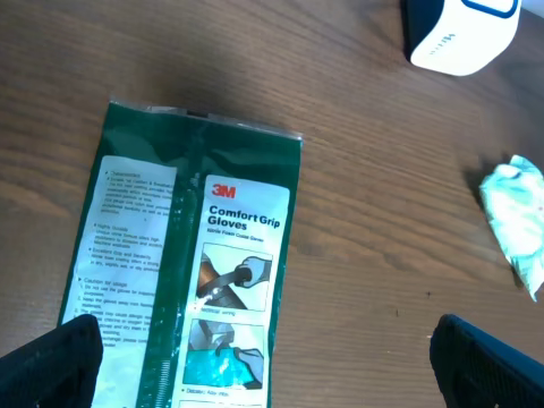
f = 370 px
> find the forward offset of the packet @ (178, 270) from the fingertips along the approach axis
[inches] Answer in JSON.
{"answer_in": 4.7}
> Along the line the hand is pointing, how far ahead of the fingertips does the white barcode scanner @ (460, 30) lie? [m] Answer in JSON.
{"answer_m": 0.295}
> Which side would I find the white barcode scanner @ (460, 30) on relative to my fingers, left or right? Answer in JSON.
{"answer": "right"}
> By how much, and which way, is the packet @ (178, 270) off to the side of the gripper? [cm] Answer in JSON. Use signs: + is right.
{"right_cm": -5.2}
